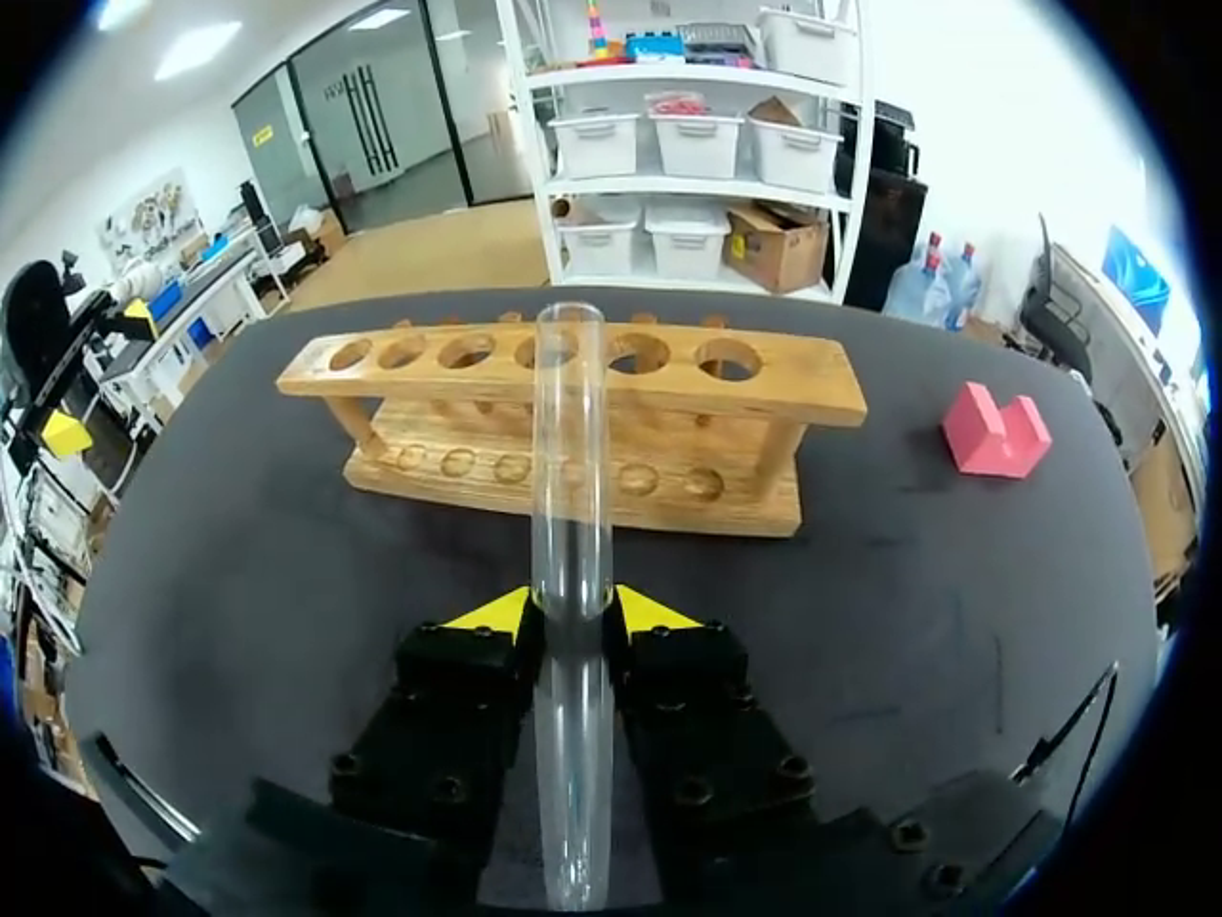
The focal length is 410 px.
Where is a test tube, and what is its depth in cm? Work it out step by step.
Position in the image: (575, 572)
Endpoints: (535, 605), (608, 605)
Apparent size = 608 - 535 = 73 px
True size ≈ 1.8 cm
Depth = focal length * true size / apparent size = 410 * 1.8 / 73 = 10.1 cm
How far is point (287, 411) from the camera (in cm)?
26.9
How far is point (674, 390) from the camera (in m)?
0.113
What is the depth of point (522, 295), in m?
0.320
